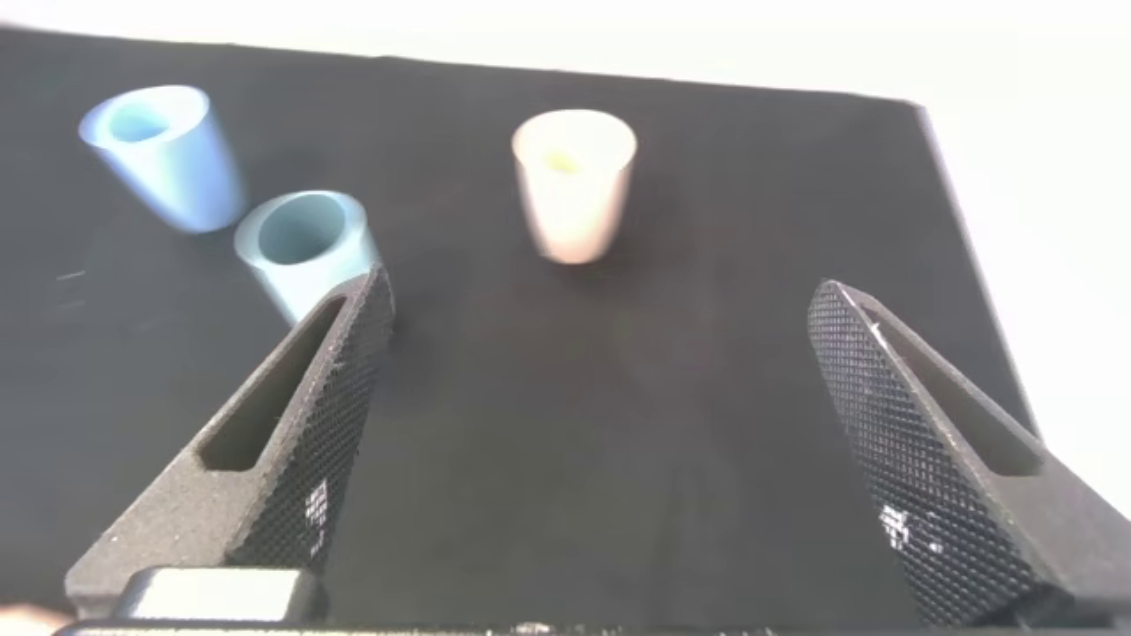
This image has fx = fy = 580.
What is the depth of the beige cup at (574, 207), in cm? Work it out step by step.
Physical size ≈ 11.8 cm
Opposite edges: (574, 110), (574, 262)
Size in the image = 262 − 110 = 152 px
Depth = focal length × physical size / size in the image = 580 × 11.8 / 152 = 45.0 cm
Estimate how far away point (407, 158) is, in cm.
57.0
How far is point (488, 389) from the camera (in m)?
0.414
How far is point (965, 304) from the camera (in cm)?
45.3
